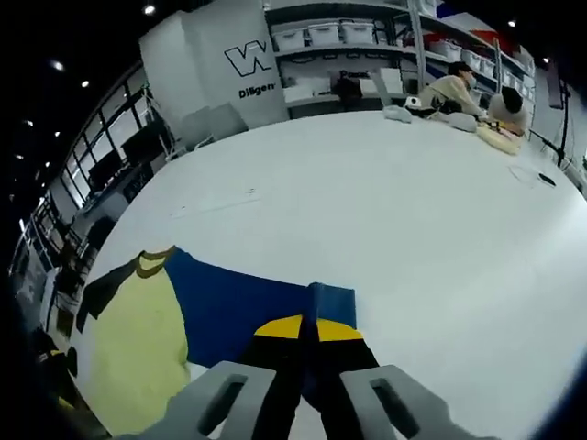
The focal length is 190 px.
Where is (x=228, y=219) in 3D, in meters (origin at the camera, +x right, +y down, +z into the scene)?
(-0.144, -0.019, 0.346)

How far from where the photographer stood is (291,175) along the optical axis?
0.412m

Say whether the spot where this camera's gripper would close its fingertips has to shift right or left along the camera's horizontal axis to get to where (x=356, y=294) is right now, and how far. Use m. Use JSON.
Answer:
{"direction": "right", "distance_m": 0.046}

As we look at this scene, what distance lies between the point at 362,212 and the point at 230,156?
1.712 ft

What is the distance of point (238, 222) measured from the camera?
0.334 metres

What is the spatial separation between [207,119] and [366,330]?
2.123 metres

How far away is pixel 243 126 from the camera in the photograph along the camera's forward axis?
177.0 cm

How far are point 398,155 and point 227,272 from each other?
1.449 ft

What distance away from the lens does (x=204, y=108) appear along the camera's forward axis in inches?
58.77

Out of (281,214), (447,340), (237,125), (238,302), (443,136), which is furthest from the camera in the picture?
(237,125)

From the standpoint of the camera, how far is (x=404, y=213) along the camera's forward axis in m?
0.273

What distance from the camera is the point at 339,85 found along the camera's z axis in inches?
61.93

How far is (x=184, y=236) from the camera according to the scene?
0.341 metres

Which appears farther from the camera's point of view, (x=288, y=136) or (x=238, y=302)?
(x=288, y=136)

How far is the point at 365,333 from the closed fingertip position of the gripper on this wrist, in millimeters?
83

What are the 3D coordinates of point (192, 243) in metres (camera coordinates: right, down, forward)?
(-0.212, 0.026, 0.320)

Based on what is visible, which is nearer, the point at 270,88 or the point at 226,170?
the point at 226,170

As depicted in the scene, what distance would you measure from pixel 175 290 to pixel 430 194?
45.7 cm

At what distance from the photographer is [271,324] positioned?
9.5 centimetres

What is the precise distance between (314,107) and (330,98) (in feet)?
1.264

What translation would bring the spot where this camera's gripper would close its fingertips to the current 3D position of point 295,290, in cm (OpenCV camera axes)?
(-2.2, 1.5, 9.1)

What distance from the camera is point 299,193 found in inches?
14.08

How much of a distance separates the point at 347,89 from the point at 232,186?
1.757 m

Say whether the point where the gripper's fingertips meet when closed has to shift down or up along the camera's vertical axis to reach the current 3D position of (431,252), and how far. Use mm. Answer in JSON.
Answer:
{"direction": "up", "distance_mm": 25}

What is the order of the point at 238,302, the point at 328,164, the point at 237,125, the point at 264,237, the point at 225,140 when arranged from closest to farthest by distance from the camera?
the point at 238,302 < the point at 264,237 < the point at 328,164 < the point at 225,140 < the point at 237,125

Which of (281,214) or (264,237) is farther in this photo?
(281,214)

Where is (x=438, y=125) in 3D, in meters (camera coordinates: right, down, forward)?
(0.545, -0.426, 0.561)
